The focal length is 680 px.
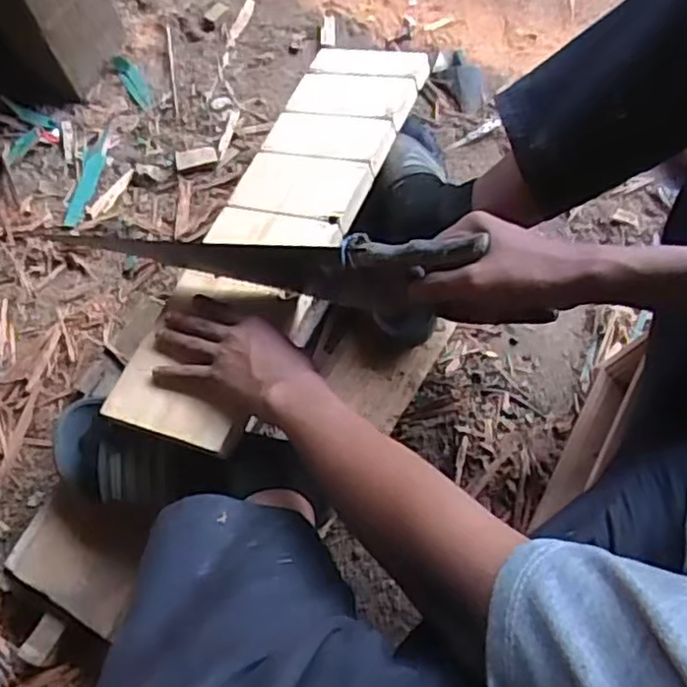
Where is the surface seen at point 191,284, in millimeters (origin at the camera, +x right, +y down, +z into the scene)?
(-144, -55, 645)

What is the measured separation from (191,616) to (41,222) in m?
0.62

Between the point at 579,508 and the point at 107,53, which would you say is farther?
the point at 107,53

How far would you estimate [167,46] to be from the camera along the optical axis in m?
0.91

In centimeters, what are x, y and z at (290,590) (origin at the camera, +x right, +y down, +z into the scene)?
(-2.8, 13.2, 36.5)

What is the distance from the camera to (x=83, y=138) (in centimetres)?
85.9

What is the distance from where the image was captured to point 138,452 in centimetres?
61.2

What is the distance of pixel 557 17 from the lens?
89.5 cm

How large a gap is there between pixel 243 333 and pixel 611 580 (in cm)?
37.4

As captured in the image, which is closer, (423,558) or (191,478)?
(423,558)

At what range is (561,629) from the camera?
0.786 feet

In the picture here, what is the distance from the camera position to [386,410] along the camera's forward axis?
694 millimetres

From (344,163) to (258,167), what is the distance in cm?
9.0

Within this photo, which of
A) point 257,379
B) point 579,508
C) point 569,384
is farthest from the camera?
point 569,384

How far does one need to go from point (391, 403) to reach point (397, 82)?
0.33m

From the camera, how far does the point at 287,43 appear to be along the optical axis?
898 mm

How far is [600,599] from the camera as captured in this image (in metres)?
0.24

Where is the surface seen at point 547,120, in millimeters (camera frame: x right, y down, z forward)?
(165, -181, 553)

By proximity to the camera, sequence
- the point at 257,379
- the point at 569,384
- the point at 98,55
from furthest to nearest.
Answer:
1. the point at 98,55
2. the point at 569,384
3. the point at 257,379

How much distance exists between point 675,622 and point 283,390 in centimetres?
33.5

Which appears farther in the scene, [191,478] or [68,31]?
[68,31]

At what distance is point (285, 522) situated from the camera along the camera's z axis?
464 millimetres

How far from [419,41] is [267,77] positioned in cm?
20.6
